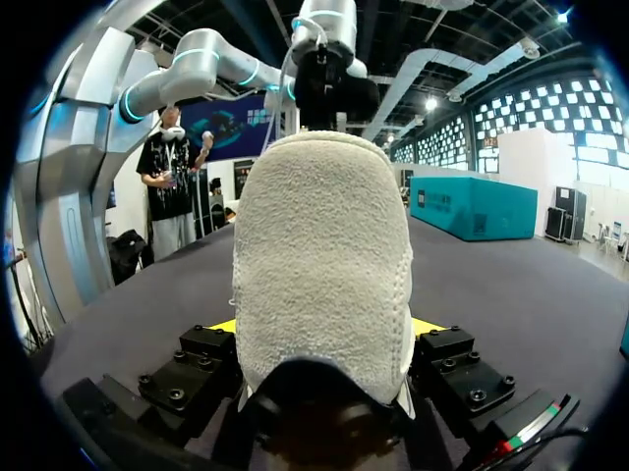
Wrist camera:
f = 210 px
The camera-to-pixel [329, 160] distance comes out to 0.2 ft.
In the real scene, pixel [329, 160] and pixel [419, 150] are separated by 25.7 ft, point to point.
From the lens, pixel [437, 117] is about 17.9 ft away.
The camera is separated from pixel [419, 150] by 21.0 ft.
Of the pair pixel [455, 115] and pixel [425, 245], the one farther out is pixel [455, 115].
